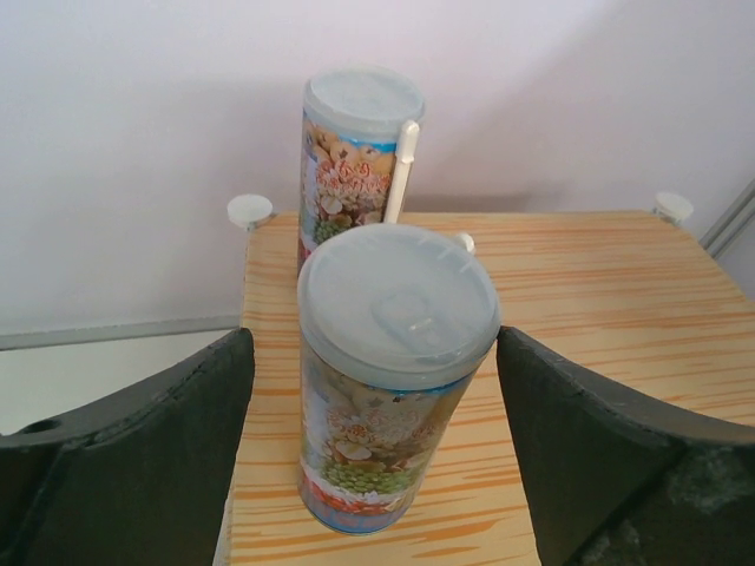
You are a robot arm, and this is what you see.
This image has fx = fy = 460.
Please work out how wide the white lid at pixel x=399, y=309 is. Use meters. 0.063 m
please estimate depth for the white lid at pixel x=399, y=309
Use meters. 0.140 m
